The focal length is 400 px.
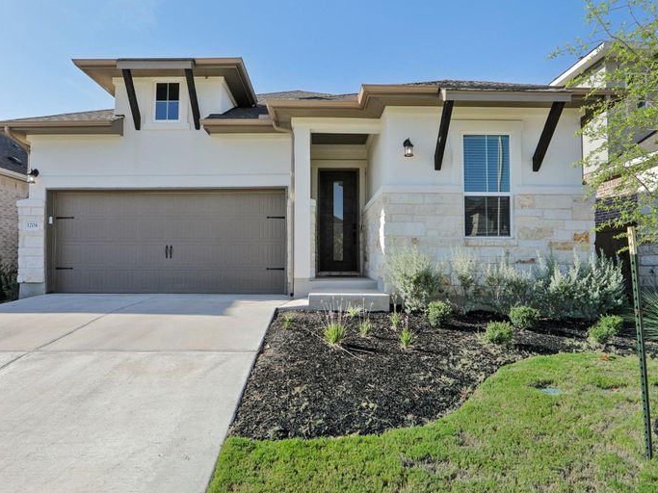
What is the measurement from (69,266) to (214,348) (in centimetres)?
625

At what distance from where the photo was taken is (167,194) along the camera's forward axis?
9022mm

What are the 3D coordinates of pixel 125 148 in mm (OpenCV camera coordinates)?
(-4489, -2148, 8892)

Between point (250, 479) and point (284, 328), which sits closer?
point (250, 479)

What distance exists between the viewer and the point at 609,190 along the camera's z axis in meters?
8.61

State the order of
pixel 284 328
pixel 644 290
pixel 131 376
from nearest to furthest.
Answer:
pixel 131 376 < pixel 284 328 < pixel 644 290

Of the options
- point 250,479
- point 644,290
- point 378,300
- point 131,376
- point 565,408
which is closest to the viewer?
point 250,479

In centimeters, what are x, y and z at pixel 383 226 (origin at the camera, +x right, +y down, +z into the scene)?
(97, -34, 721)

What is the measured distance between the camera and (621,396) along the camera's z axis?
3454 millimetres

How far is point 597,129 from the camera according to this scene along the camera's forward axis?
4502 millimetres

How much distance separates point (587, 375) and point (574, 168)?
471cm

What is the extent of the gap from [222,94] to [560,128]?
275 inches

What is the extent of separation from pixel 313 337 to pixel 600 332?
352cm

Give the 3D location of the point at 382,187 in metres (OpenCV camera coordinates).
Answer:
(0.96, -1.06, 7.32)

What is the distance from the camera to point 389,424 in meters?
3.04

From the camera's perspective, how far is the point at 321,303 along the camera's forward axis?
6643 mm

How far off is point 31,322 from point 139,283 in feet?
9.93

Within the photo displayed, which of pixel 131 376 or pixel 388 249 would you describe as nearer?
pixel 131 376

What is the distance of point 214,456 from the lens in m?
2.64

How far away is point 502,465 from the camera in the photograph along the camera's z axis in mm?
2506

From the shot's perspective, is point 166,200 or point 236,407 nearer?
point 236,407

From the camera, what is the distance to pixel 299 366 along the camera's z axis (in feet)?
13.4

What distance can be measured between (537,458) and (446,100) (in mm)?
5620
